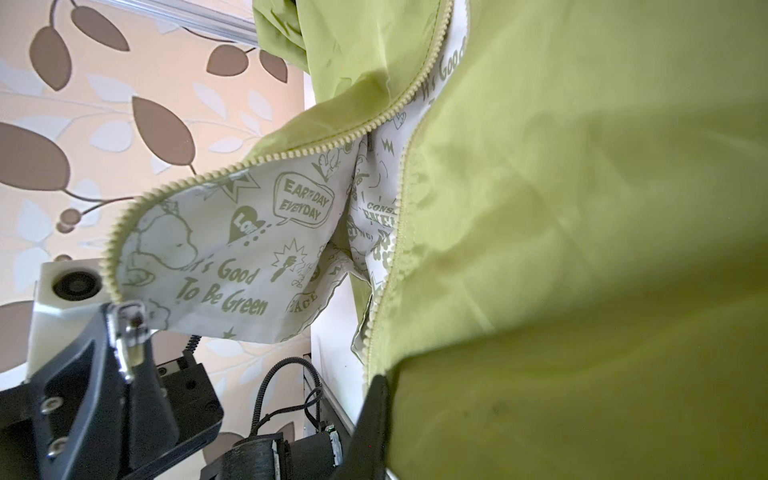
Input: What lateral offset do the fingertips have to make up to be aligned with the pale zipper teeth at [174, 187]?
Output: About 11.1 cm to the left.
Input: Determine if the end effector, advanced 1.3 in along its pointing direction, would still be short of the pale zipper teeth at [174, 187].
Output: Yes.
